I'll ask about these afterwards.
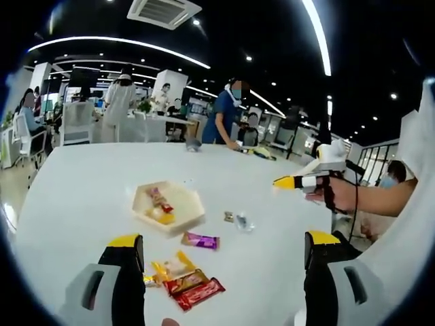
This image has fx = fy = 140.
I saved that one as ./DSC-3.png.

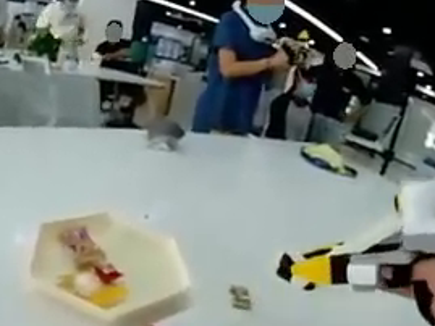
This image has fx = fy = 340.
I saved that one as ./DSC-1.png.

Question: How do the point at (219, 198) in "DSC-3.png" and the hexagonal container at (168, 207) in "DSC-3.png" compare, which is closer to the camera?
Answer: The hexagonal container at (168, 207) in "DSC-3.png".

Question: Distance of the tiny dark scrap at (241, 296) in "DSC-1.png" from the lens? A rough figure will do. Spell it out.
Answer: Four hundred fifty-four millimetres.

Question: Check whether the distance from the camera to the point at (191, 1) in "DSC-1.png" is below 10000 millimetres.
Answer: Yes.

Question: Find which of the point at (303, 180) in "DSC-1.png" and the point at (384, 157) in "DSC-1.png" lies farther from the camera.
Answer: The point at (384, 157) in "DSC-1.png".

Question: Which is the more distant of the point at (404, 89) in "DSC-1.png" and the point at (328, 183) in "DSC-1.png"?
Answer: The point at (404, 89) in "DSC-1.png".

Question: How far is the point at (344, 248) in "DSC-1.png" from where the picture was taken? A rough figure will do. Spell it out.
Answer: Three hundred forty-nine millimetres.

